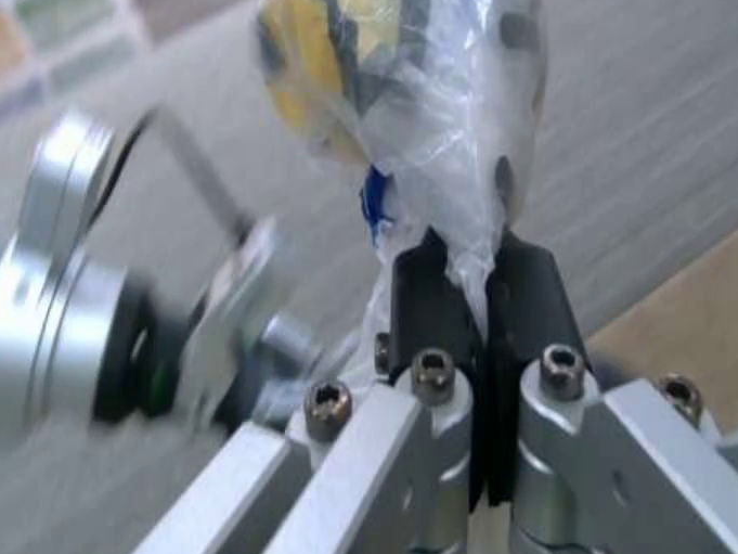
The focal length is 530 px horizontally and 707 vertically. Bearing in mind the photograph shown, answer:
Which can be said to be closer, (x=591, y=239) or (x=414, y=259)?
(x=414, y=259)

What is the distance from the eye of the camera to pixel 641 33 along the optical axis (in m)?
1.188

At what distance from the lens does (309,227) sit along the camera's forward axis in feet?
3.570

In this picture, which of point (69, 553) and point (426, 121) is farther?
point (69, 553)

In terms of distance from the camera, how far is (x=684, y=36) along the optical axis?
1.124 meters

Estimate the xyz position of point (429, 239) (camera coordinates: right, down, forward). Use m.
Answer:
(0.014, -0.006, 0.119)

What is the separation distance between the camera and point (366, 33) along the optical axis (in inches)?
4.41

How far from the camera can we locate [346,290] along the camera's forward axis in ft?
3.114

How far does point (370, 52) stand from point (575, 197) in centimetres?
90.5

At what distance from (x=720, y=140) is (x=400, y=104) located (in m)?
1.019

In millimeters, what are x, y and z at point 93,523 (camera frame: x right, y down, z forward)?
(-426, 286, 872)

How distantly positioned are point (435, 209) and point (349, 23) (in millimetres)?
36

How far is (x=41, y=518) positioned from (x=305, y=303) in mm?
488

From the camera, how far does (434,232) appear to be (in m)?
0.120

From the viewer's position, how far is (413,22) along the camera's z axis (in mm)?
111

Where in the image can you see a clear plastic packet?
(405, 33)

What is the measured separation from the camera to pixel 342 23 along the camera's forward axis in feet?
0.374
